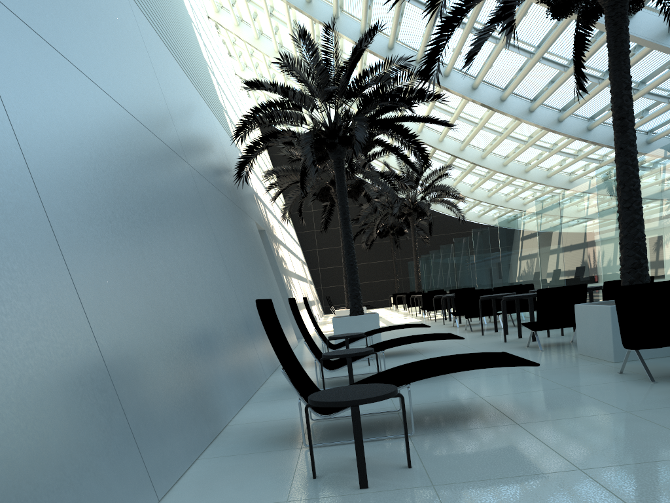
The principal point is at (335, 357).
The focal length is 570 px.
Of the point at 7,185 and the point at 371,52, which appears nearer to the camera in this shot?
the point at 7,185

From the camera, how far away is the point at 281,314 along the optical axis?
13209mm

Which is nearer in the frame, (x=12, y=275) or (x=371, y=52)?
(x=12, y=275)

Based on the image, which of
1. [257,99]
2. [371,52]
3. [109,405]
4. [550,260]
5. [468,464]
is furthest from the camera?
[257,99]

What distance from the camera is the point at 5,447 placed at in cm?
225

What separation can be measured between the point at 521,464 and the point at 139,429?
2321 mm

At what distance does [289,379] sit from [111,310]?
1.32 metres

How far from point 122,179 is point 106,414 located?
8.42ft

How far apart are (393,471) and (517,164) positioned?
23.3m

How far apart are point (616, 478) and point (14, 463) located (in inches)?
112

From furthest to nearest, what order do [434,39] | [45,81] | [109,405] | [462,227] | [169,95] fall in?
1. [462,227]
2. [169,95]
3. [434,39]
4. [45,81]
5. [109,405]

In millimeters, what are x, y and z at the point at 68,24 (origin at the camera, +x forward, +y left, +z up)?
(4861, 2272, 2837)

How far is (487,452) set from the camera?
3.68 metres

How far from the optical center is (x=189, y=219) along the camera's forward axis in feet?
22.8

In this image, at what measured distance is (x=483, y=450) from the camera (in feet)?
12.3

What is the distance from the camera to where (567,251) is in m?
11.7

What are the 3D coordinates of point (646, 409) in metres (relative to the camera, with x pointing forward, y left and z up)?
(4.28, -2.34, -0.39)

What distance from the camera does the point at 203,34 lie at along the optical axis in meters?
18.1

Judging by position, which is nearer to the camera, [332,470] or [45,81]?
[332,470]

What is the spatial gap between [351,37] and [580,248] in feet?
36.2

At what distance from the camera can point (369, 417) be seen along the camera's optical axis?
201 inches

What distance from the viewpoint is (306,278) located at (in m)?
30.1

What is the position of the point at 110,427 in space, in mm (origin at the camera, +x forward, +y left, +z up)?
(3163, 1243, -385)
